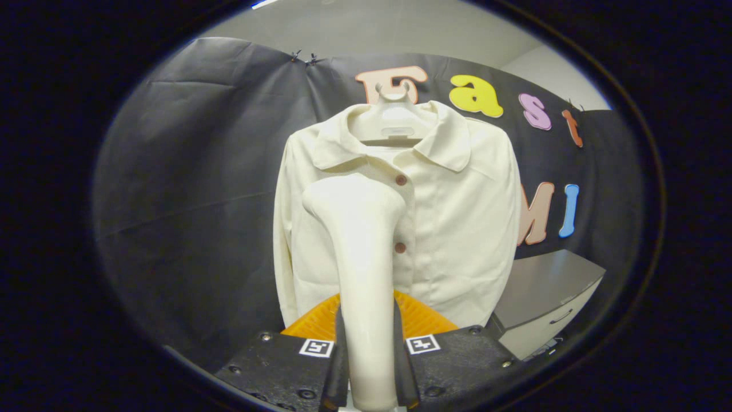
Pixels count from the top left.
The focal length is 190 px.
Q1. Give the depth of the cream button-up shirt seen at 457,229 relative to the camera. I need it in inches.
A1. 9.2

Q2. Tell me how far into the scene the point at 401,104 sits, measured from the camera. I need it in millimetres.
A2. 251

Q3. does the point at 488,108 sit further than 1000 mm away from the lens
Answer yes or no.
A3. No.

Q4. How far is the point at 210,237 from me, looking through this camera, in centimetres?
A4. 31.9

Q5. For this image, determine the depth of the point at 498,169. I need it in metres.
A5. 0.222

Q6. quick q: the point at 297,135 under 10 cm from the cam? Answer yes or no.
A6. No.

